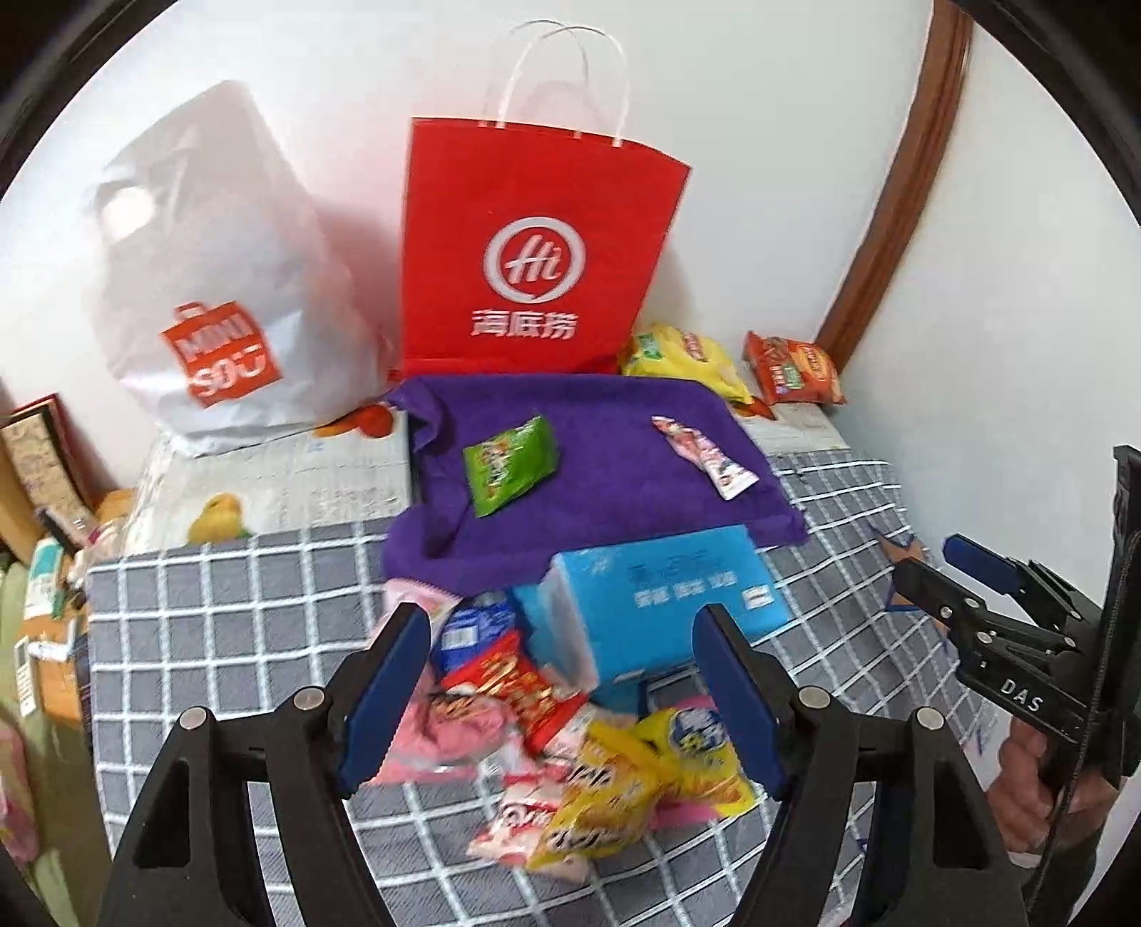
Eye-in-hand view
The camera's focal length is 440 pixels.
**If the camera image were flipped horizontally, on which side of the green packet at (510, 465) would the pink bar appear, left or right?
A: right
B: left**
B

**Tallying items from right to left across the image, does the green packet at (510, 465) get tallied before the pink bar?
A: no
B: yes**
A

